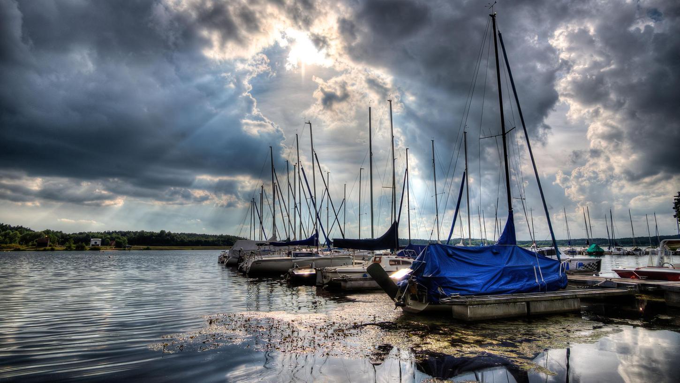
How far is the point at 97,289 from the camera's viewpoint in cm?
2892

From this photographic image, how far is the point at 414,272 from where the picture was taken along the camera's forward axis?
54.2 ft

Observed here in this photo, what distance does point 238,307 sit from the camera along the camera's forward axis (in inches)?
784

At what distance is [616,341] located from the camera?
11.7 meters

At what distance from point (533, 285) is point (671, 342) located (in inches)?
228

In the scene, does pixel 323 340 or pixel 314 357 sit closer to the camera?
pixel 314 357

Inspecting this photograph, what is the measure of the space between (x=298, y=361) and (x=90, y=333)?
9.46 m

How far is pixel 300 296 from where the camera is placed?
80.0ft

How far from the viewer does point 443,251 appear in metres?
17.0

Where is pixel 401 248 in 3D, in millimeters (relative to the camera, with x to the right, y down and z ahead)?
(6517, 5972, 37062)

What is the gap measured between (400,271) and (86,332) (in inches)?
554

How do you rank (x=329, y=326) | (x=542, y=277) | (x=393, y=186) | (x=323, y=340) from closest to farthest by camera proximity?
(x=323, y=340), (x=329, y=326), (x=542, y=277), (x=393, y=186)

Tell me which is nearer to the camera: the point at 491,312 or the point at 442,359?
the point at 442,359

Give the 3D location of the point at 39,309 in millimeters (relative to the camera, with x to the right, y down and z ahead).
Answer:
(-16326, 6385, 19062)

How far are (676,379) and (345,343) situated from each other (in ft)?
27.7

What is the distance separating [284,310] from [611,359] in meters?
13.9

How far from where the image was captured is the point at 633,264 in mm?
58406

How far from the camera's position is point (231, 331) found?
1370 centimetres

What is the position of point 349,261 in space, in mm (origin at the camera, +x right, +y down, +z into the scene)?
(994, 7621, 38125)

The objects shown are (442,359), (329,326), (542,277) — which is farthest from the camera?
(542,277)

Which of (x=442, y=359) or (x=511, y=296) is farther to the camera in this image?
(x=511, y=296)

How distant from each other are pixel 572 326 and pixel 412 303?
21.0 ft

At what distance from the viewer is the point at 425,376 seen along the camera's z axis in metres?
8.52
